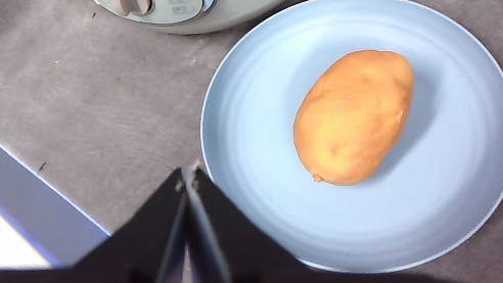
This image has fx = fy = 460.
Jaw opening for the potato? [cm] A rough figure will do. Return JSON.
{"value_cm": 6}
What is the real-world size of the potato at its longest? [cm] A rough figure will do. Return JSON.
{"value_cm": 9}
